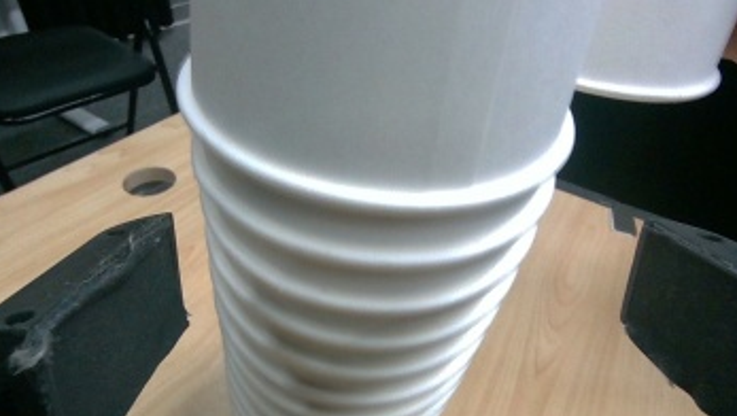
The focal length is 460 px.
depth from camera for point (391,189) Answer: Roughly 8.3 cm from the viewpoint.
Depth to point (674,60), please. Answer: Its depth is about 14.5 cm.
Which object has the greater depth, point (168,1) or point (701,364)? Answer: Point (168,1), I'd say.
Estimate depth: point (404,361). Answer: The camera is 11.1 cm from point (404,361).
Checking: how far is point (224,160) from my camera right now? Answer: 9.0 cm from the camera.
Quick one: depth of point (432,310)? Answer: Approximately 9.9 cm.
